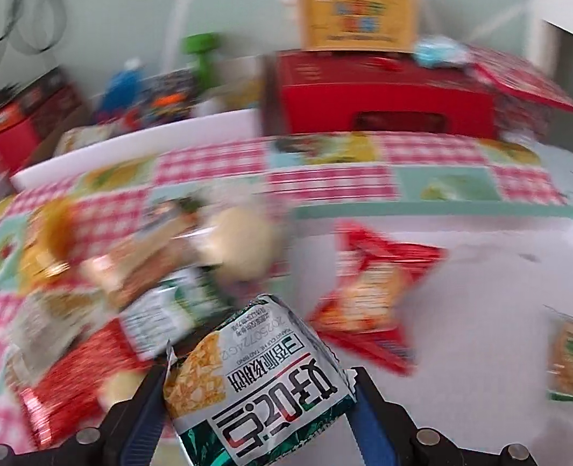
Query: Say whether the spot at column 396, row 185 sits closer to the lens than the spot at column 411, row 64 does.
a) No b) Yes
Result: b) Yes
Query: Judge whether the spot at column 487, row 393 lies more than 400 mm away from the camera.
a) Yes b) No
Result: b) No
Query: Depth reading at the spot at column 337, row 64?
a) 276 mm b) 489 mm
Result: b) 489 mm
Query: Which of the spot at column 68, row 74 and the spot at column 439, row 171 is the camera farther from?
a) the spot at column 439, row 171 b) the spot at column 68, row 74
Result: b) the spot at column 68, row 74
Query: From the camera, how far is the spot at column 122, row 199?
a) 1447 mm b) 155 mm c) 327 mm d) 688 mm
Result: c) 327 mm
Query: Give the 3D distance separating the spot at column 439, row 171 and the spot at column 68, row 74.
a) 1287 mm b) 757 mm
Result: b) 757 mm
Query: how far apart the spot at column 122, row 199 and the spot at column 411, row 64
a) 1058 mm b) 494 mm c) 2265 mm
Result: b) 494 mm
